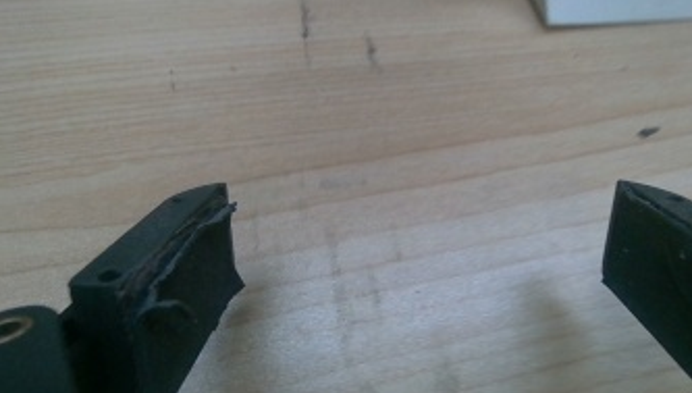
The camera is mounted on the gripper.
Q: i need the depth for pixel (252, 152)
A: ~13.4cm
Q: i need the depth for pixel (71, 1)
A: ~16.4cm
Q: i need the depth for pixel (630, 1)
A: ~16.1cm
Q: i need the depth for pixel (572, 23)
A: ~15.6cm
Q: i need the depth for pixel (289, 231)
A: ~12.2cm
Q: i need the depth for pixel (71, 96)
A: ~14.4cm
